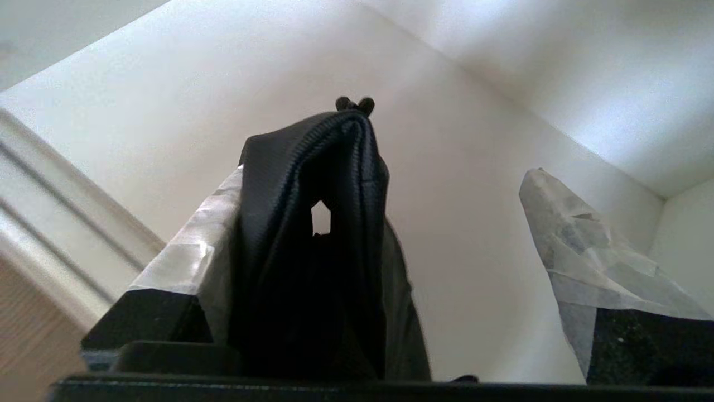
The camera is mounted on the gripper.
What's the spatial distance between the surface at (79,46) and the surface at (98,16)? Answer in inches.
1.7 in
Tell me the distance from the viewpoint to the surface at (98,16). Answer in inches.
16.8 in
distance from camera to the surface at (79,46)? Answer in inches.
17.0 in
